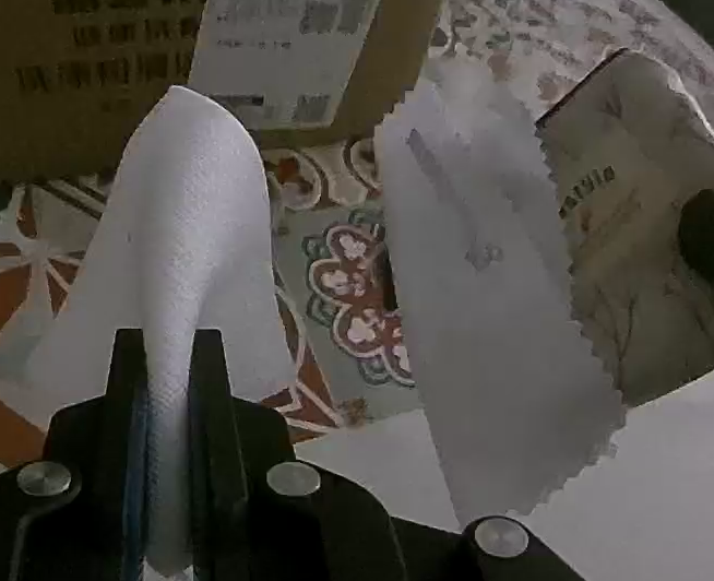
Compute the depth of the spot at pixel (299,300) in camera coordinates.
26.1 centimetres.
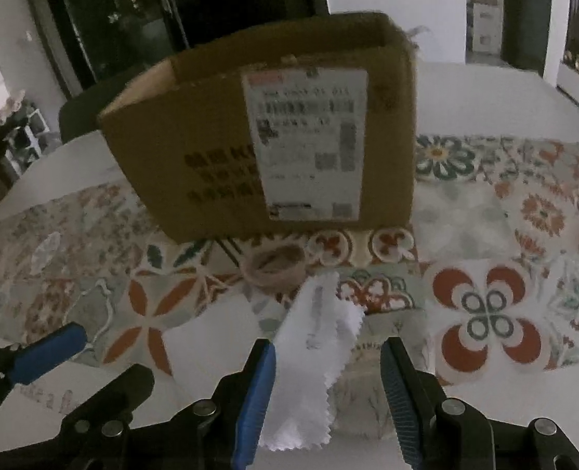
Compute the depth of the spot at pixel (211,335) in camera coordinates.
23.3 centimetres.
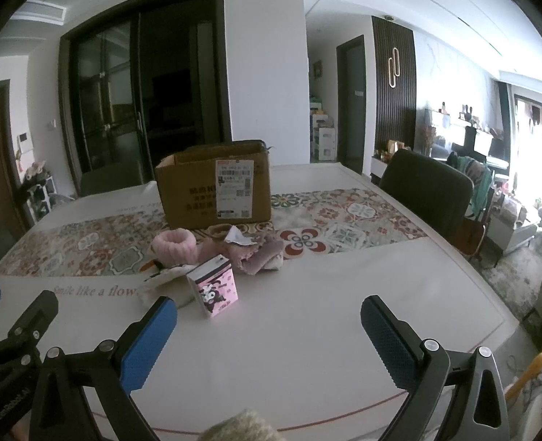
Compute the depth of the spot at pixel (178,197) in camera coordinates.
43.7 centimetres.
